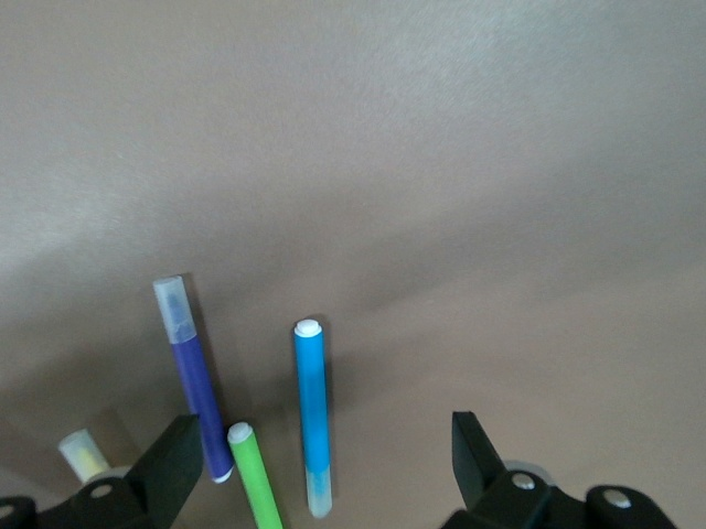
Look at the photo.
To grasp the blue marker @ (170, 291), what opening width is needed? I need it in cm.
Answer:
1.4 cm
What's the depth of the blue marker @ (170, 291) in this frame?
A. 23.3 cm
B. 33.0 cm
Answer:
A
